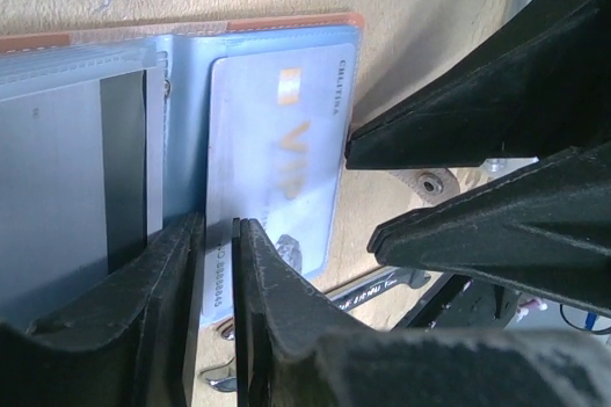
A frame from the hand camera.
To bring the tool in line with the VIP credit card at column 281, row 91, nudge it right.
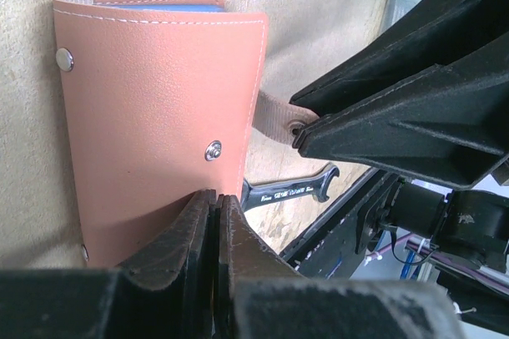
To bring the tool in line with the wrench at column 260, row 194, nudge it right.
